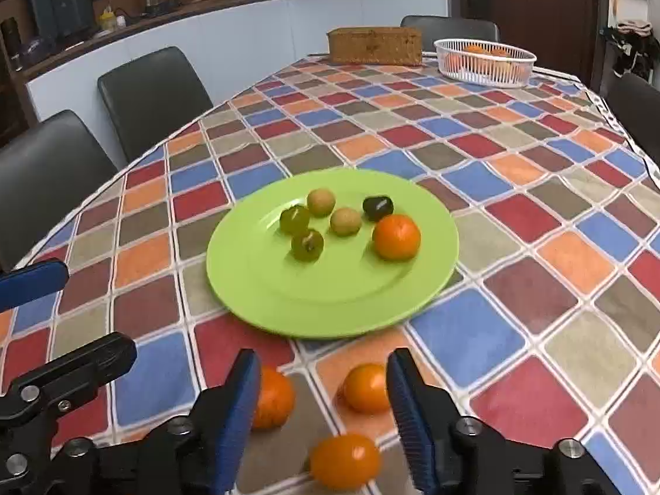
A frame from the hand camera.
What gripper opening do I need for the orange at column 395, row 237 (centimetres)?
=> 3.9 centimetres
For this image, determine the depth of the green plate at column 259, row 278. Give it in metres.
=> 0.300 metres
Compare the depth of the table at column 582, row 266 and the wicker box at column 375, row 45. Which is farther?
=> the wicker box
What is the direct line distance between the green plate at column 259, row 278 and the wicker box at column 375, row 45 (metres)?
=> 0.820 metres
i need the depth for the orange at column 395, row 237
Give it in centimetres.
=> 28.4 centimetres
